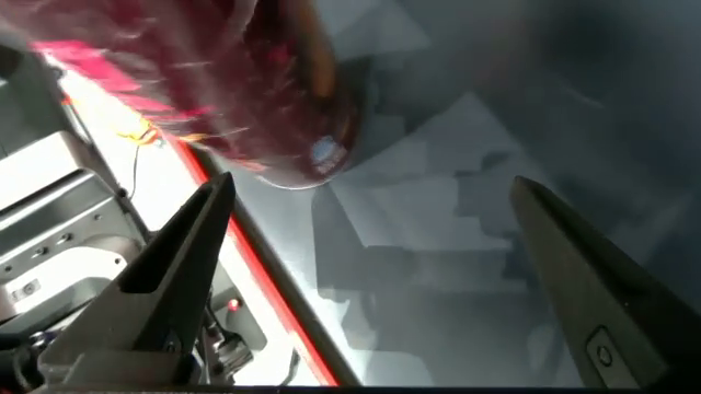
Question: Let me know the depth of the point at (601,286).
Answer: Its depth is about 7.7 cm.

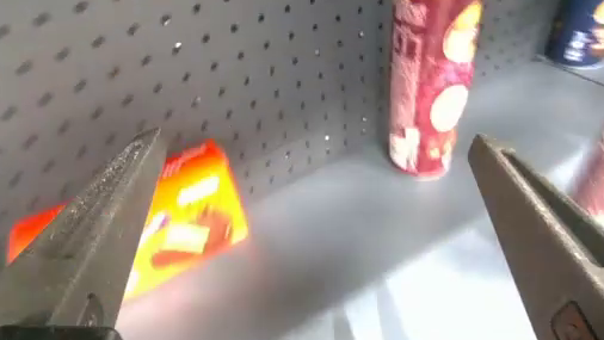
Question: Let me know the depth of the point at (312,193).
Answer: Its depth is about 42.9 cm.

